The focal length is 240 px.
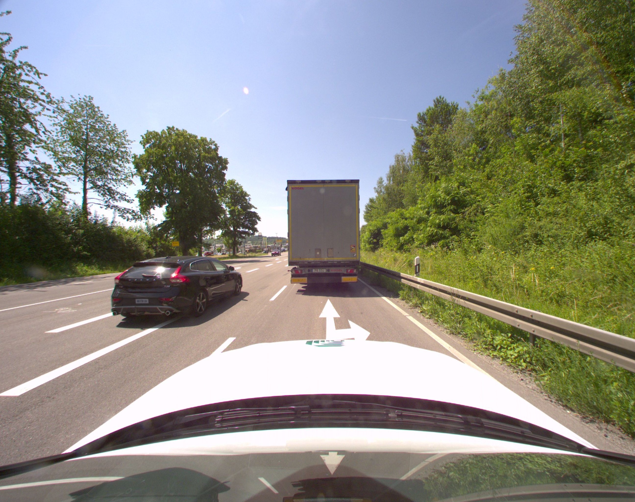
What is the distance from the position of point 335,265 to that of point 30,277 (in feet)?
66.6

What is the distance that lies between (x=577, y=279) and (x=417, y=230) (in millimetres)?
13751

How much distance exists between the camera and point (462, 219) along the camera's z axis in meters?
14.3

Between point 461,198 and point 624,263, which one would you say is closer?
point 624,263

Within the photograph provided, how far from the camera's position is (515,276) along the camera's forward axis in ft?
23.4

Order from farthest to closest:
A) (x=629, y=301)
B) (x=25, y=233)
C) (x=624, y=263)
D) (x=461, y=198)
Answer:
(x=25, y=233)
(x=461, y=198)
(x=624, y=263)
(x=629, y=301)

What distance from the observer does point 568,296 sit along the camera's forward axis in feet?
17.2

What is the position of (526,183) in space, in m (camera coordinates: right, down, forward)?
(8.76, -2.78, 10.16)

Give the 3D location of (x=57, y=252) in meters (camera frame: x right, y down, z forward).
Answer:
(-20.83, 0.25, 18.73)

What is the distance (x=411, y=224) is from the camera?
19.0 meters

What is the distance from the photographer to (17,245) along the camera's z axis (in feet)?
52.1

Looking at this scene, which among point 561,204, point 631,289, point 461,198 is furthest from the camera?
point 461,198

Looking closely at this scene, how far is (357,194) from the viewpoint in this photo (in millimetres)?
8383

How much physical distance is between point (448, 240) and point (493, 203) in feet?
10.1

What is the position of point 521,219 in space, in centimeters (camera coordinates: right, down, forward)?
(803, -119, 953)

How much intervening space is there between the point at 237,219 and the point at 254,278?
4825cm

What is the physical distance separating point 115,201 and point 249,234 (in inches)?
1451

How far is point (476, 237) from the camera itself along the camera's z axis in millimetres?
12056

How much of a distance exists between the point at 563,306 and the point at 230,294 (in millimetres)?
8489

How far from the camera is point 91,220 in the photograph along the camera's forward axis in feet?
75.7

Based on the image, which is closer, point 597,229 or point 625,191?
point 625,191

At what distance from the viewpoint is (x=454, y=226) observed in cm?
1327

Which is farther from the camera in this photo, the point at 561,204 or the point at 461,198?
the point at 461,198
